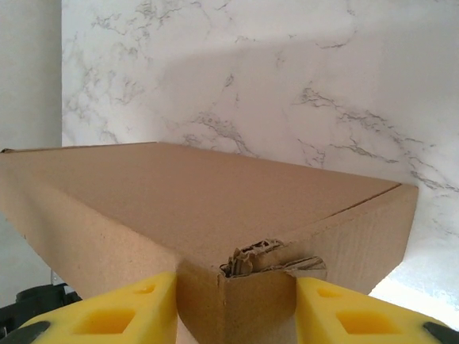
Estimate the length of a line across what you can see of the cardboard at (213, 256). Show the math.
True size ≈ 23.5 cm
Endpoints: (11, 222), (375, 284)
Size in pixels = √((375 − 11)² + (284 − 222)²) = 369 px
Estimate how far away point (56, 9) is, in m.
0.616
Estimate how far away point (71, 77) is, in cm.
56.7
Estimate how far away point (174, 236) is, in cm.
9.9
